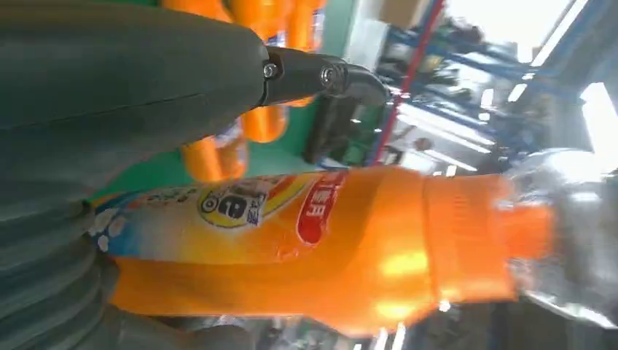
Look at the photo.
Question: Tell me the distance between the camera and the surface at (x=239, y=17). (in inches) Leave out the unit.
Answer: 14.0

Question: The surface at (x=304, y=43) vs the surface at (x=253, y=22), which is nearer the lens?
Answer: surface at (x=253, y=22)

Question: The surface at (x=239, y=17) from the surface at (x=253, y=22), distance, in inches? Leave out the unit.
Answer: 0.7

